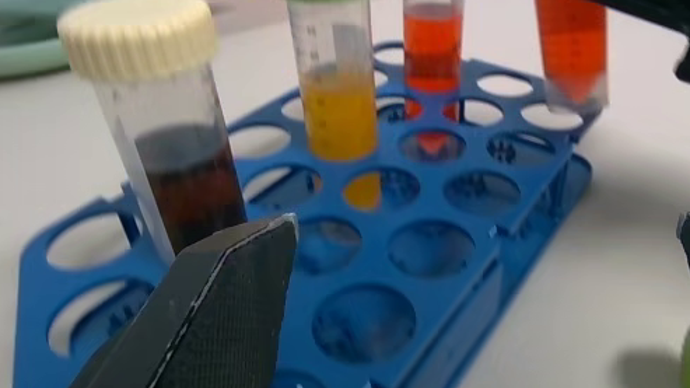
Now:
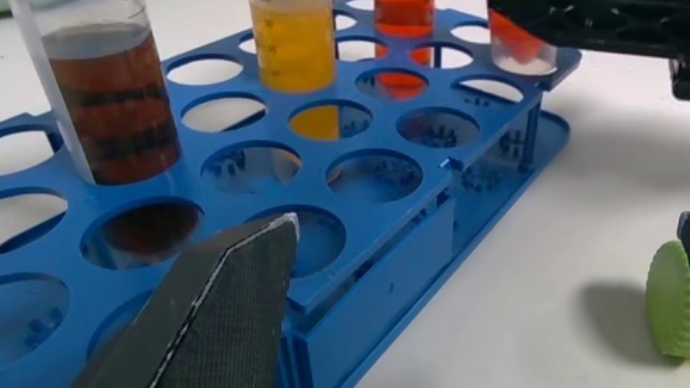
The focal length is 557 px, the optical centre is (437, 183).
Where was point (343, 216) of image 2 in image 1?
[408, 293]
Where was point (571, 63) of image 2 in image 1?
[596, 114]
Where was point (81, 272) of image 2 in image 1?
hidden
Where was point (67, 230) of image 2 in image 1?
hidden
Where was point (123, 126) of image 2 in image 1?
[199, 213]
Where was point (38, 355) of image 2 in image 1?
out of view
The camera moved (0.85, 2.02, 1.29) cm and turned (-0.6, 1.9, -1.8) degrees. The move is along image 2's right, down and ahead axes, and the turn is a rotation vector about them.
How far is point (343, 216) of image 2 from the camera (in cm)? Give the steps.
Same point in image 1: (408, 293)
Lens distortion: small
With the camera's turn undone = (408, 293) rotated by (0.6, -1.9, 1.8) degrees = (386, 286)
Shift in y = 286 − 216 = 70 px
Pixels from centre = 286 − 183 = 103 px
Depth = (focal length × move down − pixels from centre × move ahead) / shift = (557 × 2.02 − 103 × 1.29) / 70 = (1125.14 − 132.87) / 70 = 992.27 / 70 = 14.2 cm
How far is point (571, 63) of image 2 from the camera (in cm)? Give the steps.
Same point in image 1: (596, 114)
Lens distortion: small
With the camera's turn undone = (596, 114) rotated by (0.6, -1.9, 1.8) degrees = (579, 113)
Shift in y = 113 − 63 = 50 px
Pixels from centre = 113 − 183 = -70 px
Depth = (focal length × move down − pixels from centre × move ahead) / shift = (557 × 2.02 − (-70) × 1.29) / 50 = (1125.14 − (-90.3)) / 50 = 1215.44 / 50 = 24.3 cm
